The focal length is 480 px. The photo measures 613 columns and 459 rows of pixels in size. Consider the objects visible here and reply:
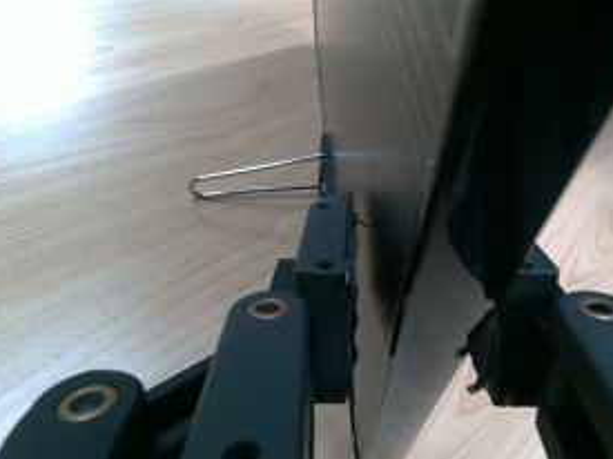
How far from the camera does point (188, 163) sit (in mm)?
264

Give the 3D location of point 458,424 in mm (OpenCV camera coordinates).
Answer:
(70, 90, 217)

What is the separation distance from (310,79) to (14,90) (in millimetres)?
172

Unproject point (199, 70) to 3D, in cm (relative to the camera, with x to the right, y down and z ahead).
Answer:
(-6.6, -10.0, 30.9)

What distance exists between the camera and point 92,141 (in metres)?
0.257

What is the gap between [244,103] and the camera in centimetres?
30.3

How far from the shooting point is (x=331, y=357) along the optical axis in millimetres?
85

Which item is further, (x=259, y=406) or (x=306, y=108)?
(x=306, y=108)

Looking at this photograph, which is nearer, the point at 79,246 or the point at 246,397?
the point at 246,397

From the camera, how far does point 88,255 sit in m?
0.221

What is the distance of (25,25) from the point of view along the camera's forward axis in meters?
0.291

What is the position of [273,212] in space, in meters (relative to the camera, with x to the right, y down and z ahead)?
(-0.017, -0.009, 0.260)

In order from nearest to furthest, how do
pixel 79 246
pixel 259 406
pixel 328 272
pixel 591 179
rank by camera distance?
pixel 259 406 < pixel 328 272 < pixel 79 246 < pixel 591 179

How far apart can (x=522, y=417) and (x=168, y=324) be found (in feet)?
0.565

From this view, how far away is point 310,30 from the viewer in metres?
0.369

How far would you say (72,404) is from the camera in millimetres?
62

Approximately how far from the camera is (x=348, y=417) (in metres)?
0.207

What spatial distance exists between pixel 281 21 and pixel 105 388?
34.9 centimetres

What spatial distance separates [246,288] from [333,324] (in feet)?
0.499

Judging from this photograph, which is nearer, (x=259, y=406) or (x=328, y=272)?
(x=259, y=406)

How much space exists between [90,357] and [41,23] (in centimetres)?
21.0

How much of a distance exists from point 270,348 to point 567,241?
30.2cm

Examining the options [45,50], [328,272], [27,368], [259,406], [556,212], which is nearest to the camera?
[259,406]
